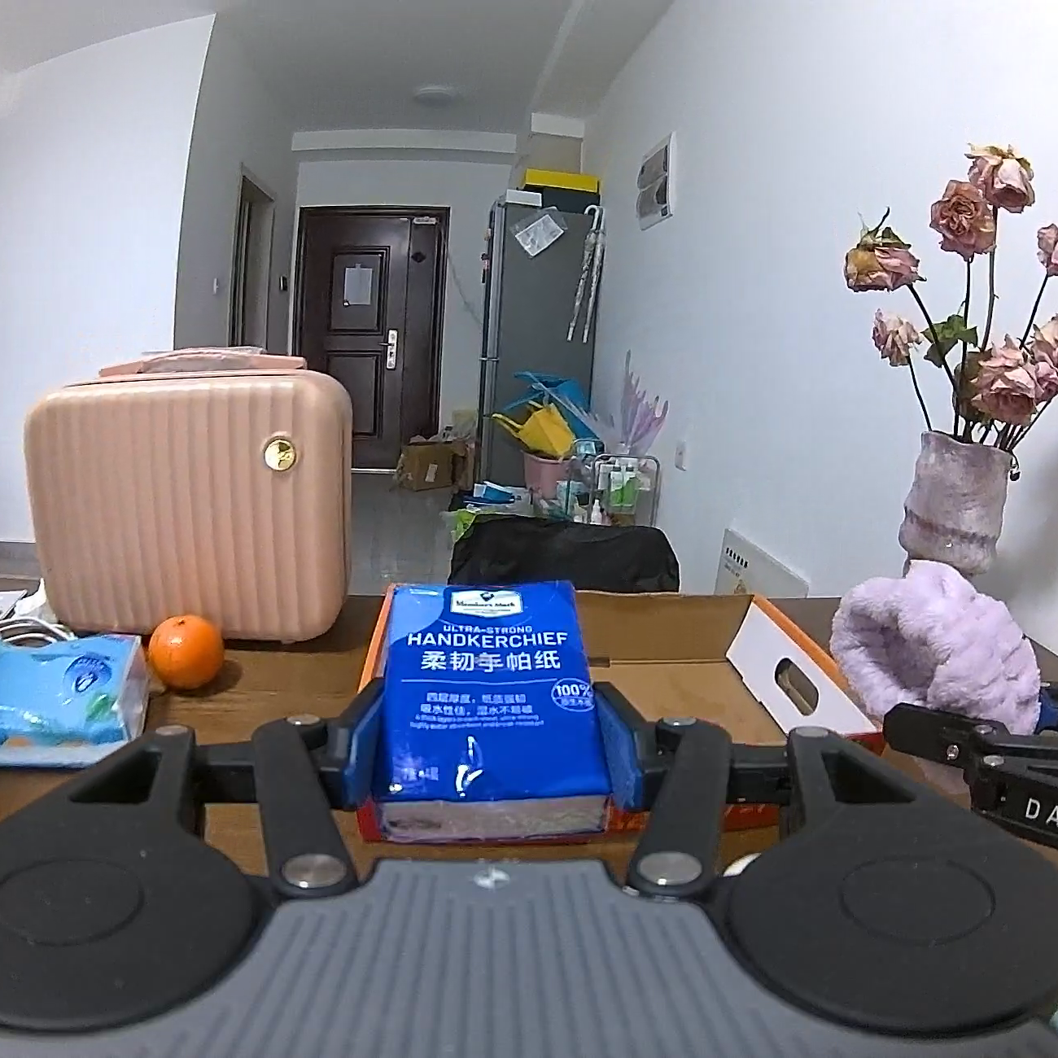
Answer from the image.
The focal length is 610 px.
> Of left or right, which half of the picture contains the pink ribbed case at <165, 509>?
Left
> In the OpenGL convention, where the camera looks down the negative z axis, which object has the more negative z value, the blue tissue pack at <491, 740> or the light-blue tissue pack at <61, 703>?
The light-blue tissue pack
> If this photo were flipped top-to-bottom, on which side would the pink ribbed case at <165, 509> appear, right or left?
Left
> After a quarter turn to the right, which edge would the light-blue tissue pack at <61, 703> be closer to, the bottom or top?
Top
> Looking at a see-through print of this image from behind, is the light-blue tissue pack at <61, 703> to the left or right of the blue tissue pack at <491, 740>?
Right
